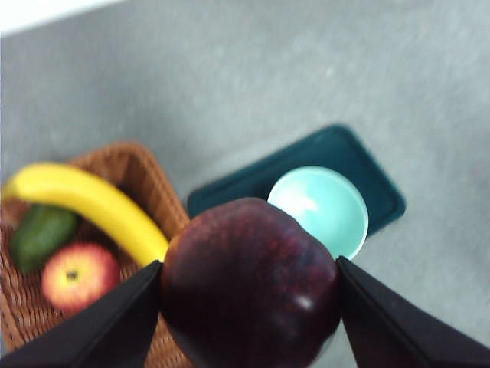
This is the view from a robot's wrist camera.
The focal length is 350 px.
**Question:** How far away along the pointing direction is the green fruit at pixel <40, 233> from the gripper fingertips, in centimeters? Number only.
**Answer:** 20.9

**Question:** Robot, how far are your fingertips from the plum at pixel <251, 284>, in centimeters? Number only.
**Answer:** 3.0

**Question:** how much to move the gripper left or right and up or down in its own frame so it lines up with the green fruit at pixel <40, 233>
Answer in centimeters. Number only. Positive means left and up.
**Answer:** 21.3, -9.9

